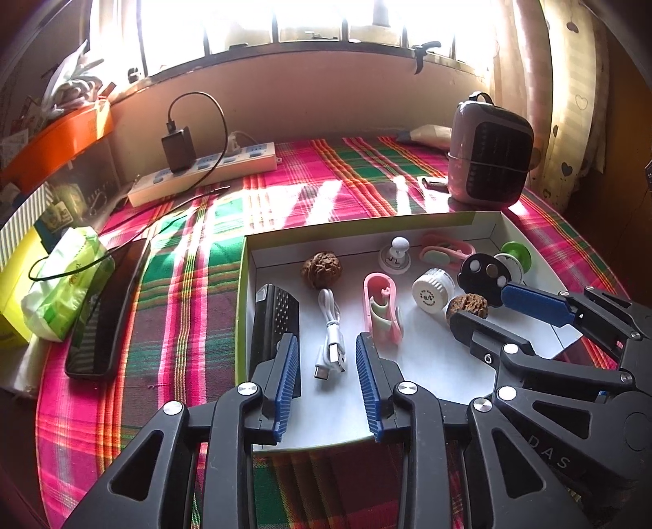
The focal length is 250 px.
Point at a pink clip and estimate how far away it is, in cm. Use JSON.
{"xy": [381, 311], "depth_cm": 15.8}
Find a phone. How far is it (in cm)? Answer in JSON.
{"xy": [109, 278], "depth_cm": 19.6}
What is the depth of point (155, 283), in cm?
19.7
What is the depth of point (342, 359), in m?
0.14
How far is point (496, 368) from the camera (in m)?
0.09
